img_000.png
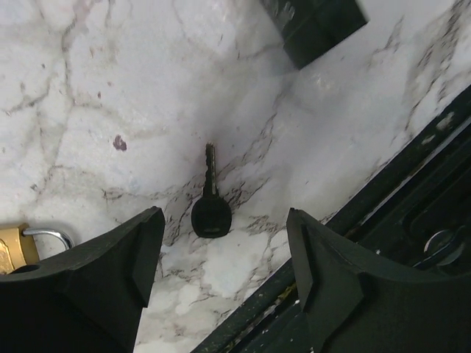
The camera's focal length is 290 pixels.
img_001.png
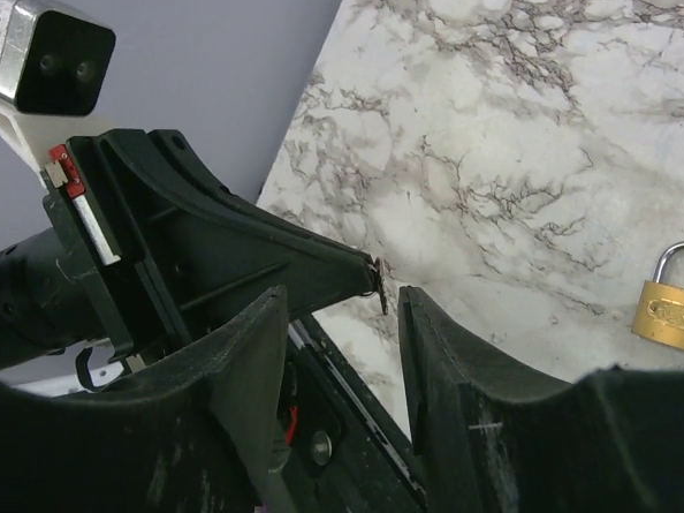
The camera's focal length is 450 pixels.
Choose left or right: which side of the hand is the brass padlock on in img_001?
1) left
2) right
2

